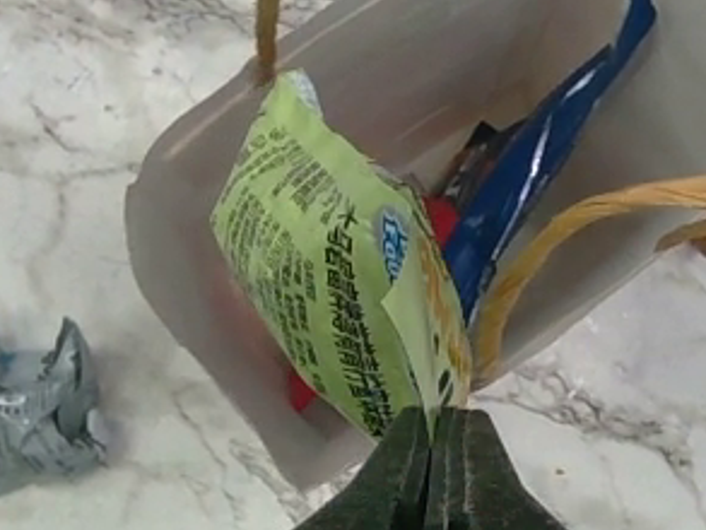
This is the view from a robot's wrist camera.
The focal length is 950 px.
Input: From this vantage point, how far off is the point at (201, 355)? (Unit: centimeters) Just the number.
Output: 21.5
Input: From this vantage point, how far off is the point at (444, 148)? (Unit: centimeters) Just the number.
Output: 40.0
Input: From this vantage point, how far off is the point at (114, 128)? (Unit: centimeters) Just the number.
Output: 42.1
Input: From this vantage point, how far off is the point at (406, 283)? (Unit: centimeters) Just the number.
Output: 13.9
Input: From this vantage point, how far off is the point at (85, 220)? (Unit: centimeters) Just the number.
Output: 41.7
